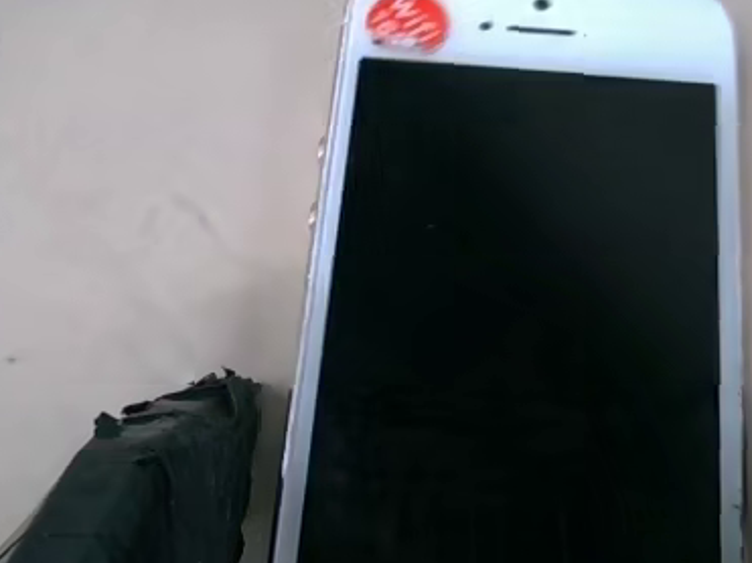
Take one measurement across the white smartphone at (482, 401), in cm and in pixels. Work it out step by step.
True span ≈ 5.5 cm
Endpoints: (292, 401), (740, 401)
Apparent span = 740 − 292 = 448 px
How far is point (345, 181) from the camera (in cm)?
10.6
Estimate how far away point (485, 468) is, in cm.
9.4
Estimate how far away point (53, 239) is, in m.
0.110
